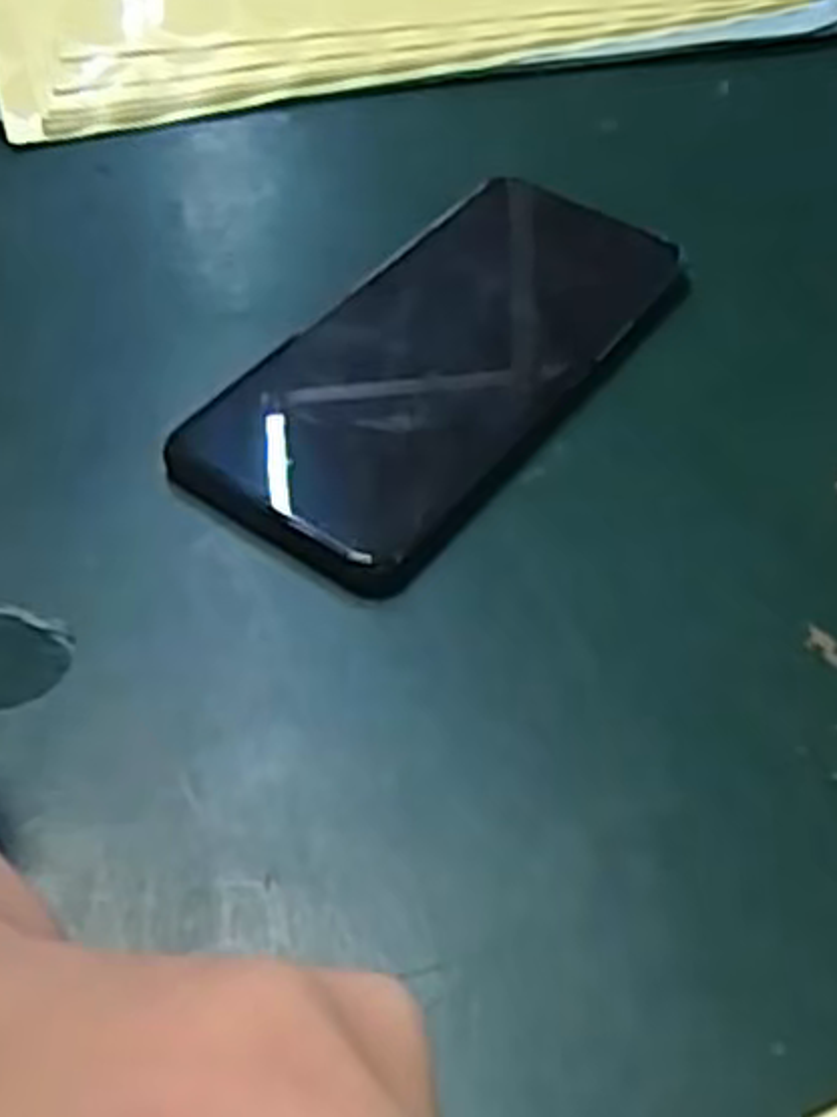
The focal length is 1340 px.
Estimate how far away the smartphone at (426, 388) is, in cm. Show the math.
Edge pixels: (588, 206), (267, 544)
Physical span across the line of sight ≈ 13.0 cm
Span in pixels = sqrt((588 - 267)^2 + (544 - 206)^2) = 466 px
Distance = focal length * physical span / span in pixels = 1340 * 13.0 / 466 = 37.4 cm
